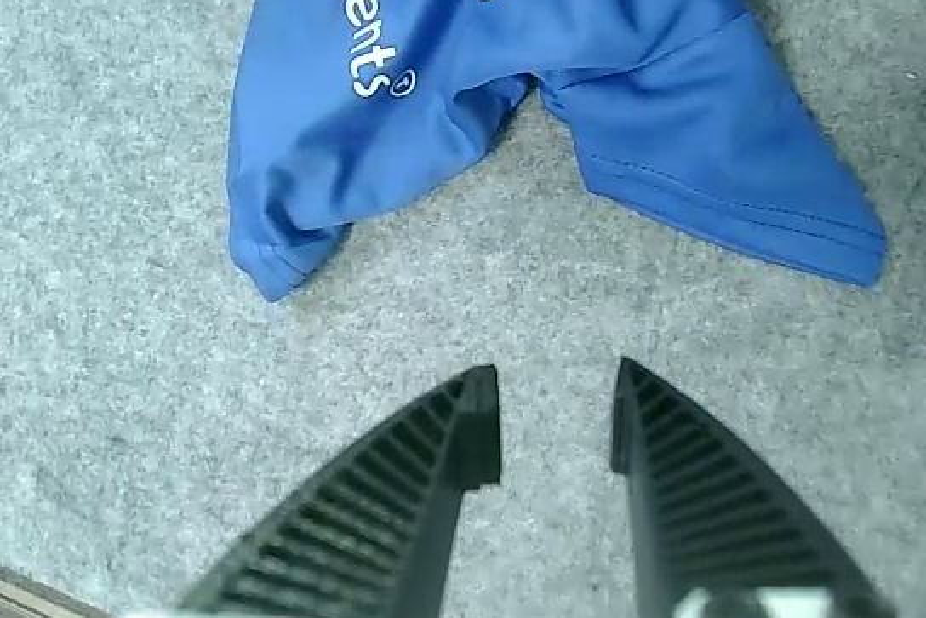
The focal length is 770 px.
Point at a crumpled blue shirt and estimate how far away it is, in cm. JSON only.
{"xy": [562, 14], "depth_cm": 23.4}
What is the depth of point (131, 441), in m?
0.343
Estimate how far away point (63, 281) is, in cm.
35.5
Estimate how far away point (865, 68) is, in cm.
26.3
